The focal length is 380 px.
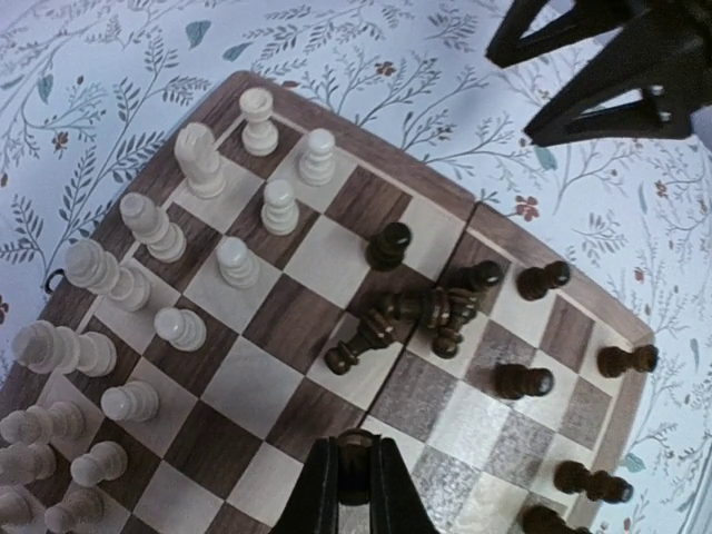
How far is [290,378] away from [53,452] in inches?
4.49

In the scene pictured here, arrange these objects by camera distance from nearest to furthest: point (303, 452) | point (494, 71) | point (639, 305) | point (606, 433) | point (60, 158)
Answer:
point (303, 452)
point (606, 433)
point (60, 158)
point (639, 305)
point (494, 71)

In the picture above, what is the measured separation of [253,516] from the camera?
4.77 inches

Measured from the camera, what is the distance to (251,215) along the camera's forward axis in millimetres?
157

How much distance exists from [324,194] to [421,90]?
11.4 cm

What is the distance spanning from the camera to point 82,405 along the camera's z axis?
0.123m

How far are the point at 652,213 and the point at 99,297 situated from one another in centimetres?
36.2

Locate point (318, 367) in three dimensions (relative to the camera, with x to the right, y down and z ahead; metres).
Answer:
(-0.013, 0.041, 0.143)

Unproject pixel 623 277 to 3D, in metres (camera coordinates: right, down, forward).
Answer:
(0.182, 0.011, 0.210)

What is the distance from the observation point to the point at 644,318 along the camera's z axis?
20.5 cm

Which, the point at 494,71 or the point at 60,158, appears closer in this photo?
the point at 60,158

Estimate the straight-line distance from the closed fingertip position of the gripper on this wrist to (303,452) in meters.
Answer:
0.048

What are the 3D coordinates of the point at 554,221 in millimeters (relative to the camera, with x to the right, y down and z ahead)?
(125, -25, 212)

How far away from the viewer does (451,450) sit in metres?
0.141

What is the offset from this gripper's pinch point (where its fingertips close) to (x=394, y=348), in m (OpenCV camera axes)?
(0.016, -0.017, 0.056)

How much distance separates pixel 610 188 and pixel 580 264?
0.077 meters

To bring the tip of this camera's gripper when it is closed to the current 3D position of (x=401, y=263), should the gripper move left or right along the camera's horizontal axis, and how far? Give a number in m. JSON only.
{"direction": "right", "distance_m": 0.019}

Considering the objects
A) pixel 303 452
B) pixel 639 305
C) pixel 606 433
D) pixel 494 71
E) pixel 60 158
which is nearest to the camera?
pixel 303 452

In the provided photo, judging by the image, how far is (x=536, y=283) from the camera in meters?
0.155

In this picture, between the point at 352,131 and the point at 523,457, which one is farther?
the point at 352,131

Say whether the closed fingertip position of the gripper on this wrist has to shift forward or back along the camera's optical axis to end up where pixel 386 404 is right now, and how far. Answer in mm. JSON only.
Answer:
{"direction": "forward", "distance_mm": 49}

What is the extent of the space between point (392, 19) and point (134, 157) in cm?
20.4

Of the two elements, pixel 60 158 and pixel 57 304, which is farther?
pixel 60 158

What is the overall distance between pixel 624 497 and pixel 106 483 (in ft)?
0.691

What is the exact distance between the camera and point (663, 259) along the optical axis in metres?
0.223

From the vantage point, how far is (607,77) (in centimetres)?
10.6

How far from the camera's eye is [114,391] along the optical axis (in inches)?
4.15
